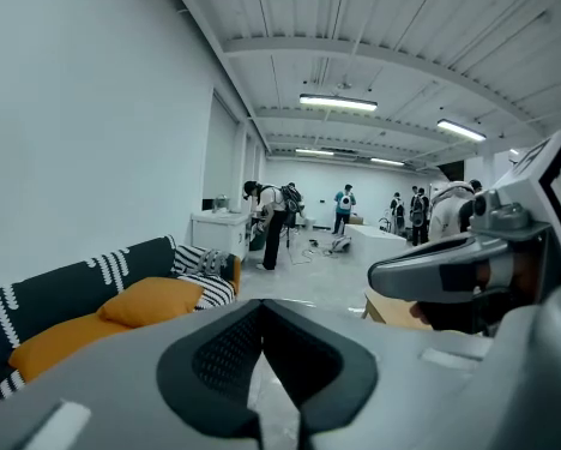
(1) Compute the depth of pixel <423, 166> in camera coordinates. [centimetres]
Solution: 462 cm
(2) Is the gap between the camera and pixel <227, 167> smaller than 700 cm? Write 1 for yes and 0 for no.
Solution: 1
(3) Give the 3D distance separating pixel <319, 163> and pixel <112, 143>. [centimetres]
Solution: 464 cm
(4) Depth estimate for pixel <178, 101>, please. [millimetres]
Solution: 1319 mm
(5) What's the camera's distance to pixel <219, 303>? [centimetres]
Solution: 112 cm
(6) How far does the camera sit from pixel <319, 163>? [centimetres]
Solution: 474 cm
